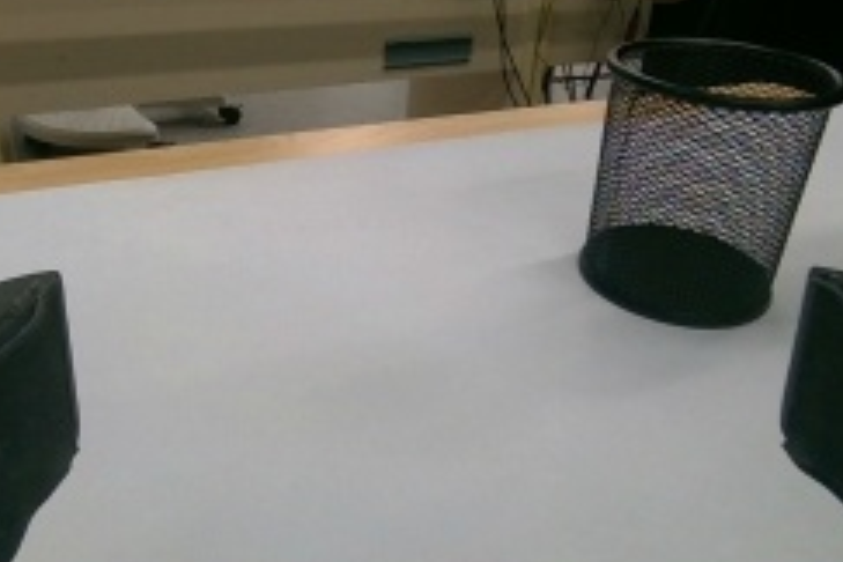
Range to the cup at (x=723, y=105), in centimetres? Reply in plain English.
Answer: Looking through the camera, the cup at (x=723, y=105) is about 26.5 centimetres away.
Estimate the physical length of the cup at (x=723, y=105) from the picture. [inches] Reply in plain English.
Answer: In the real world, the longest dimension of the cup at (x=723, y=105) is about 4.9 inches.
